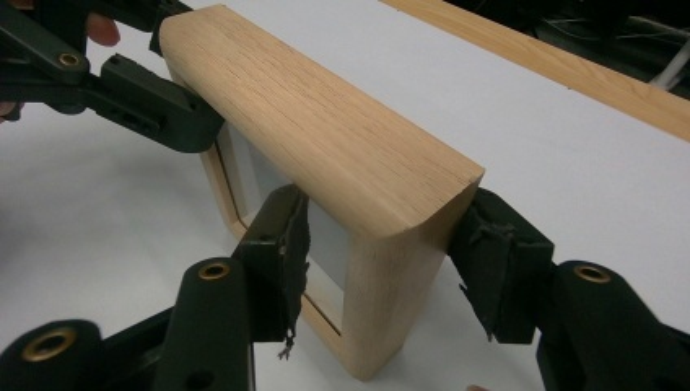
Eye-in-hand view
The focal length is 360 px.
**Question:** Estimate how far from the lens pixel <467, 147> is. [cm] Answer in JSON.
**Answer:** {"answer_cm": 25.7}

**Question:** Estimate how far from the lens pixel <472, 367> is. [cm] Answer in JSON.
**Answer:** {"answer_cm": 16.5}

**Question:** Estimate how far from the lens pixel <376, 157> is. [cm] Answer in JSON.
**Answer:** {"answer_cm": 7.9}

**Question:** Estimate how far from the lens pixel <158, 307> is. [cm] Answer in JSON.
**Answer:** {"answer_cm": 18.5}

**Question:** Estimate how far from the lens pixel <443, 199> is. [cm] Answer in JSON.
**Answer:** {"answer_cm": 7.2}

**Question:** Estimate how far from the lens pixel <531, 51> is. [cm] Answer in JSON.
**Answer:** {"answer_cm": 37.7}

